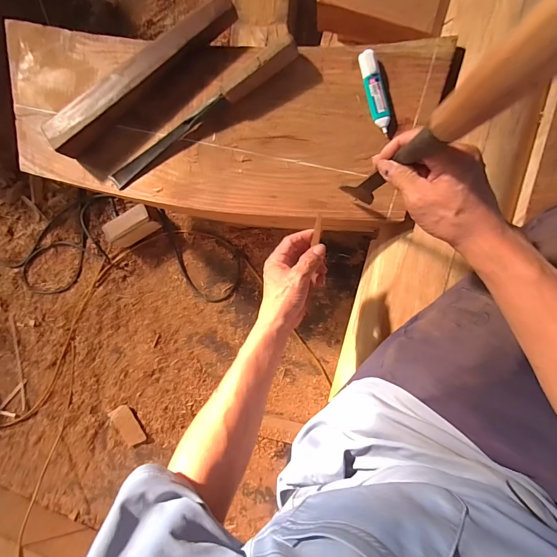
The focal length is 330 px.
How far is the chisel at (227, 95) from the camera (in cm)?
50.5
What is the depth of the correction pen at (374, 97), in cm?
48.2
